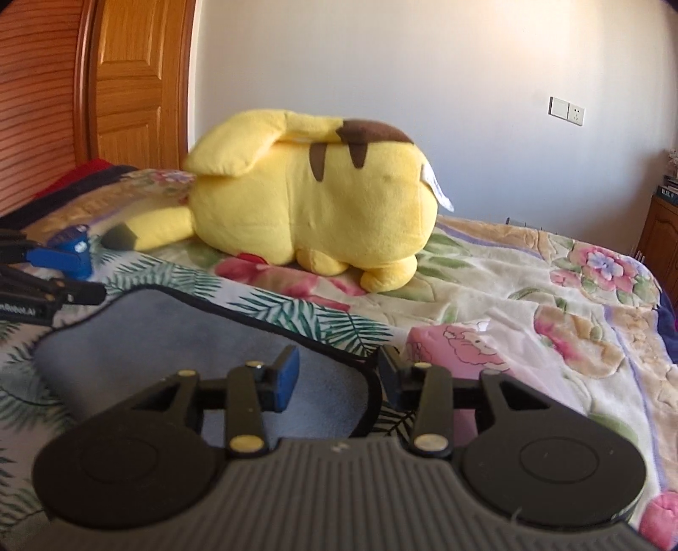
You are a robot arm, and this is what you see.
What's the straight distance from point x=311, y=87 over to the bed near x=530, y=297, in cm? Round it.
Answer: 129 centimeters
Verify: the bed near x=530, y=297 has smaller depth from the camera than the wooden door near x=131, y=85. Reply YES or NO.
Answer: YES
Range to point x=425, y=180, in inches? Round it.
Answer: 14 inches
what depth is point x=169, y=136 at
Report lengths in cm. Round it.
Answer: 138 centimeters
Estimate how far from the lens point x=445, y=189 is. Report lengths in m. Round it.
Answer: 1.28 meters
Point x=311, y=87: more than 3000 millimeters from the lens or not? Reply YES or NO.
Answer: NO
